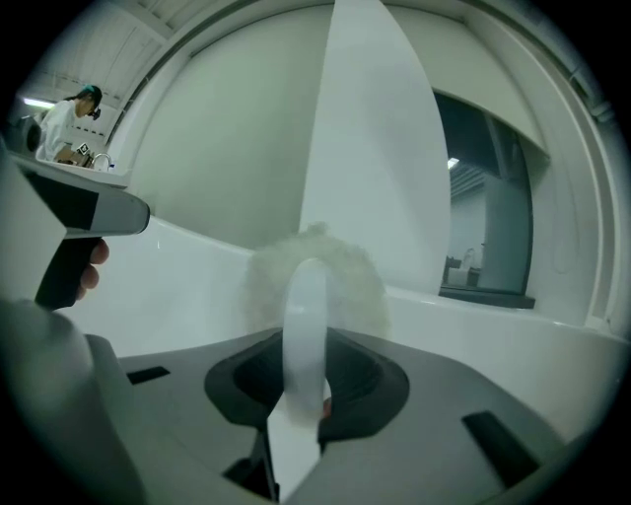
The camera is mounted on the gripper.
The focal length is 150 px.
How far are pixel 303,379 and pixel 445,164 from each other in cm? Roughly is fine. 31
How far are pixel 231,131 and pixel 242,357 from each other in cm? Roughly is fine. 67
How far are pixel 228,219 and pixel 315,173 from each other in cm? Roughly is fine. 37
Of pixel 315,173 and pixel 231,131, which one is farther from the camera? pixel 231,131
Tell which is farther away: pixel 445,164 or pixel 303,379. pixel 445,164
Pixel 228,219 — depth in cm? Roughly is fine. 43
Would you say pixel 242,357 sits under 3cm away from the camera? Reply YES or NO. NO
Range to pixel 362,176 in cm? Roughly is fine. 18
